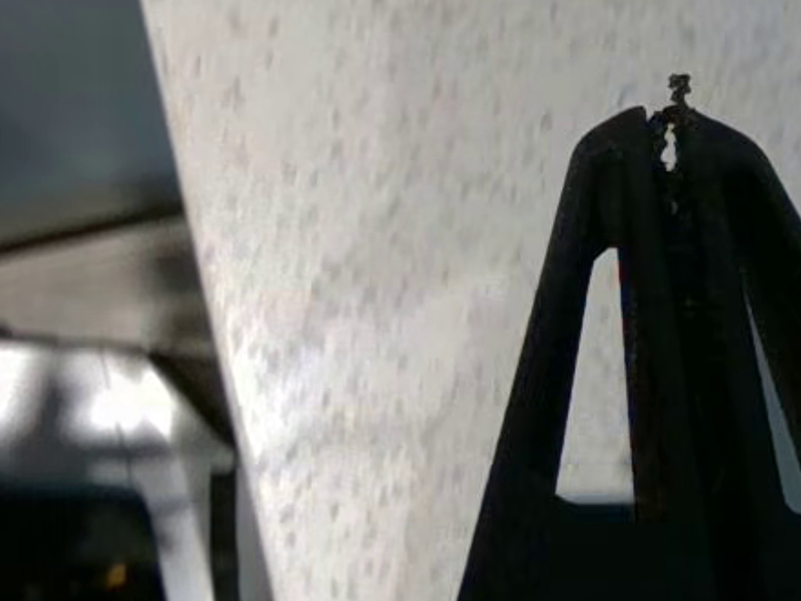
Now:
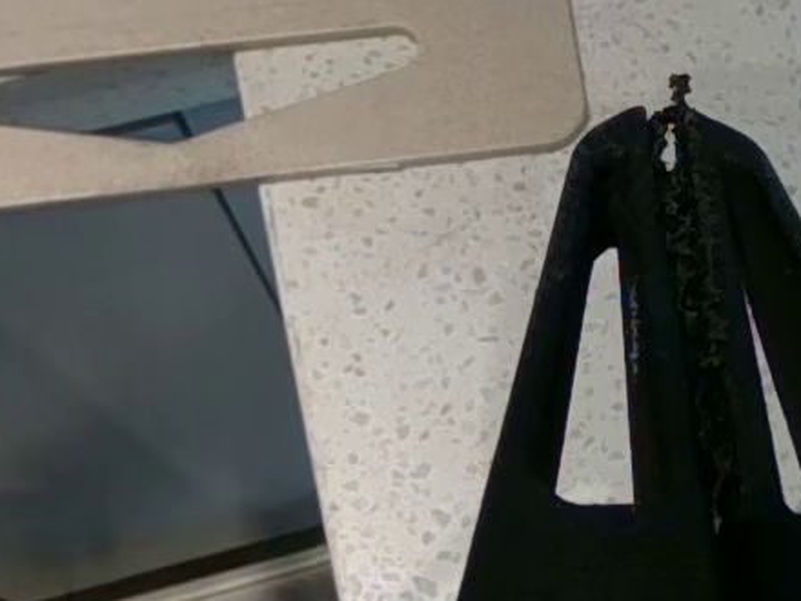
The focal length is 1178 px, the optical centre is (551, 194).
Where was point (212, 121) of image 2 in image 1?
out of view
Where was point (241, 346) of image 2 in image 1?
[107, 24]
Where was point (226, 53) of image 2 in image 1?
out of view
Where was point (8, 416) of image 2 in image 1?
out of view
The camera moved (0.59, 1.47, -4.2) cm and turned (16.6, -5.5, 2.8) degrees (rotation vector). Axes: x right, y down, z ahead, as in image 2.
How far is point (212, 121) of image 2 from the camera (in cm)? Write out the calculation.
Match in image 1: out of view, so can't triangulate
Estimated depth ≈ 39.0 cm
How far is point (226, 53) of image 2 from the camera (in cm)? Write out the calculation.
Match in image 1: out of view, so can't triangulate
Estimated depth ≈ 37.7 cm
